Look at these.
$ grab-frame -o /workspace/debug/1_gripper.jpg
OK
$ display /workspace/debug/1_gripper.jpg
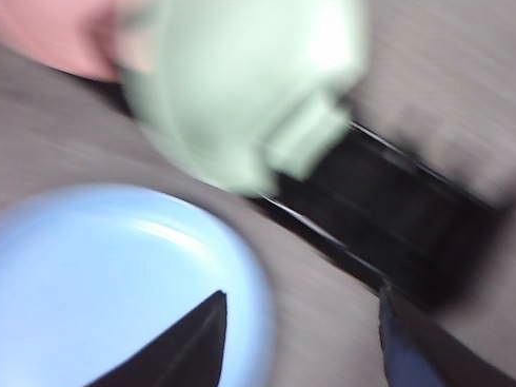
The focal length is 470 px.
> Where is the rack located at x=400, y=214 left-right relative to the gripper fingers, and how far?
right 7.5 cm
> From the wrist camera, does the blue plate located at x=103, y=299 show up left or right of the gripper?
left
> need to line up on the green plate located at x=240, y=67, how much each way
left 4.5 cm, then up 3.1 cm
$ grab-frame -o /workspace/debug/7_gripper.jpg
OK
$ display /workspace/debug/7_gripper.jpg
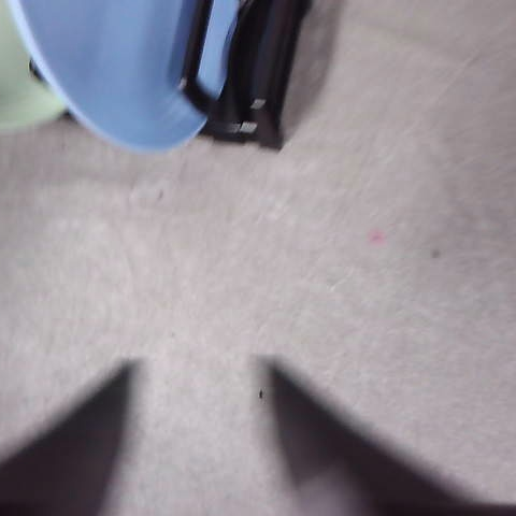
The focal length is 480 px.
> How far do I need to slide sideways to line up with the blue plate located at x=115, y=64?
left 4.6 cm
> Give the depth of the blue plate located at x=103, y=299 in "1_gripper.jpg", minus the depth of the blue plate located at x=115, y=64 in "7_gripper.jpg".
5.3 cm
